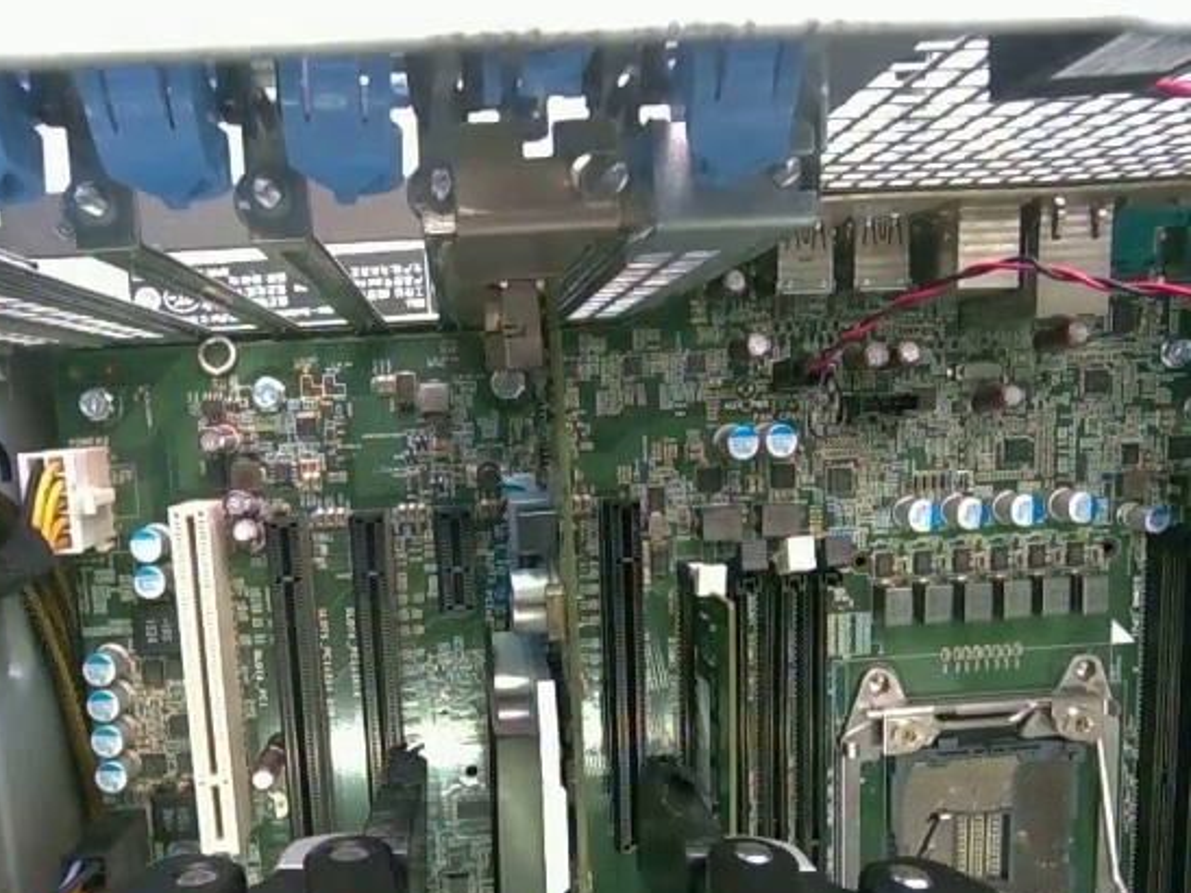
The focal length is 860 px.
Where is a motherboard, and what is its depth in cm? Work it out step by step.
Pixel: (845, 591)
Edges: (97, 721), (1143, 575)
Apparent span = sqrt((1143 - 97)**2 + (721 - 575)**2) = 1056 px
True span ~ 27.0 cm
Depth = focal length * true span / apparent span = 860 * 27.0 / 1056 = 22.0 cm
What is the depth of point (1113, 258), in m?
0.207
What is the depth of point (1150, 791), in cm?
22.7
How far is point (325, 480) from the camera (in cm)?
21.2
